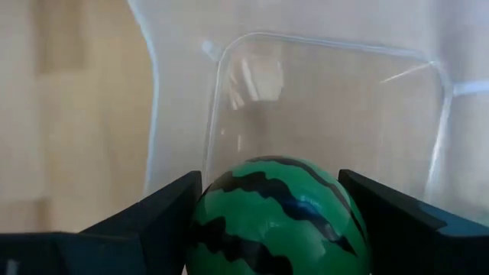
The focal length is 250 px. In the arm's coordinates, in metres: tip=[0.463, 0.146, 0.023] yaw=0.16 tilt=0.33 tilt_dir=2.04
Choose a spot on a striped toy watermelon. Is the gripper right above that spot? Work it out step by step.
Striped toy watermelon: at (279, 225)
Going straight down, the gripper lands at: (273, 181)
Gap right in the image ≈ 0.002 m
Gap up in the image ≈ -0.002 m
Image right, in the arm's axes = (cos(yaw), sin(yaw)) = (cos(0.16), sin(0.16)) = (0.987, 0.159)
Image up, in the arm's axes = (-sin(yaw), cos(yaw)) = (-0.159, 0.987)
Move = gap right × image right + gap up × image up = 0.002 × (0.987, 0.159) + (-0.002) × (-0.159, 0.987) = (0.002, -0.002) m
New position = tip + move = (0.463, 0.146) + (0.002, -0.002) = (0.465, 0.144) m
Distance to move = √(0.002² + (-0.002)²) = 0.003 m
Lined up (within 0.02 m)? 0.003 < 0.02, so yes
